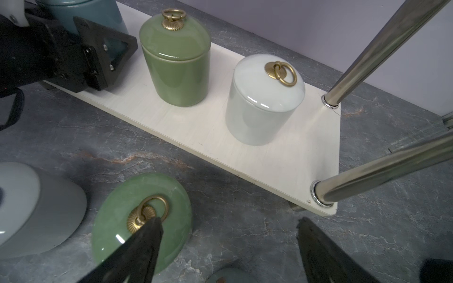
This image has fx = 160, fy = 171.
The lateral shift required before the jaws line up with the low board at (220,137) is 1 cm to the left.
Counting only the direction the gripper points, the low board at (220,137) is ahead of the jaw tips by 13 cm.
